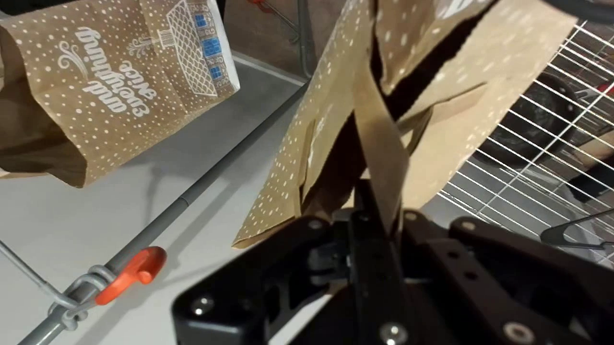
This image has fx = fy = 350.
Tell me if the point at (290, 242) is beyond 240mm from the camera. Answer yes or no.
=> no
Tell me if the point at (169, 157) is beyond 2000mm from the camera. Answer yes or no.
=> no
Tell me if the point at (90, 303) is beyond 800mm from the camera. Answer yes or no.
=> no
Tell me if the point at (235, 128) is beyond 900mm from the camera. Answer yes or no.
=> yes
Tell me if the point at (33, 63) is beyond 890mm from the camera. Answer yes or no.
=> no
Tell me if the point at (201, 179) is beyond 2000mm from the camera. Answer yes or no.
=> no
